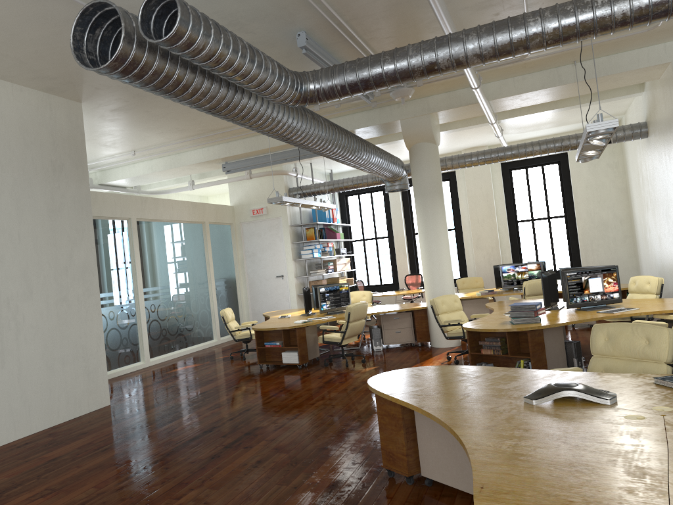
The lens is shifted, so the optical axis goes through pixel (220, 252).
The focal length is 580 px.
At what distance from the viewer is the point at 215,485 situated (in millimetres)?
4802

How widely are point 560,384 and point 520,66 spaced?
6997 mm

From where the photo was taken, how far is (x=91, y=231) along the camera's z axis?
850 cm

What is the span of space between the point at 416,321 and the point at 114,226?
6.03 m

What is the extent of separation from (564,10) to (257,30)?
307 cm

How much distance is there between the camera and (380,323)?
11.1 meters

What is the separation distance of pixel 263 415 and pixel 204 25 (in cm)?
452

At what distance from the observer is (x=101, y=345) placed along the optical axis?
8.43 meters

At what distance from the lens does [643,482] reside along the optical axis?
2.31 meters

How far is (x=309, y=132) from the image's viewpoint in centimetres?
755

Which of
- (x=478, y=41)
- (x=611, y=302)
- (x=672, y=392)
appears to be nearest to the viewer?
(x=672, y=392)

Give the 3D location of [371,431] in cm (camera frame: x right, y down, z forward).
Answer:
(153, 180, 587)

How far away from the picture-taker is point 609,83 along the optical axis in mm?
9395

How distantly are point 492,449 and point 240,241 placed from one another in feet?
42.5

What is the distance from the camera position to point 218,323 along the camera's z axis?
47.3 feet

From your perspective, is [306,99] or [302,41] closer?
[306,99]

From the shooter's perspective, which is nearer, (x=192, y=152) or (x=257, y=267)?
(x=192, y=152)

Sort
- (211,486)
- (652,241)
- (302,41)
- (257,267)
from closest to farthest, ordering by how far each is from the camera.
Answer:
(211,486) < (302,41) < (652,241) < (257,267)

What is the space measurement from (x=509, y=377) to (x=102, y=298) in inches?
311

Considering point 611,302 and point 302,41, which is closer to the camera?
point 302,41

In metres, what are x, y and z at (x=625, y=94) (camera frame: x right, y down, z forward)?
(7.66, -2.99, 11.02)

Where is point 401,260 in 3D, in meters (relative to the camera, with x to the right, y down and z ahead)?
(5.37, 0.22, 17.26)

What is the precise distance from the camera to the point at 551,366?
7.20m
